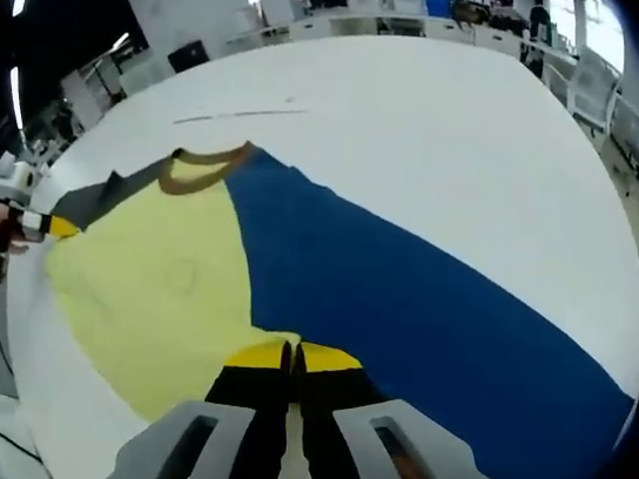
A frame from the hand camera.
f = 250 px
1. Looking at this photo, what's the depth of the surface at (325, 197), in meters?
0.180 meters
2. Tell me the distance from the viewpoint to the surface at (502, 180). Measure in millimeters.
166 millimeters
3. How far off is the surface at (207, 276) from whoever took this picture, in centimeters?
15.6 centimeters
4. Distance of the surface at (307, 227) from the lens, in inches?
6.6 inches
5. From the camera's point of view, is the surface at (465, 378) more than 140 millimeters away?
no
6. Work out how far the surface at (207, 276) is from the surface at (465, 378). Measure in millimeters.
169 millimeters
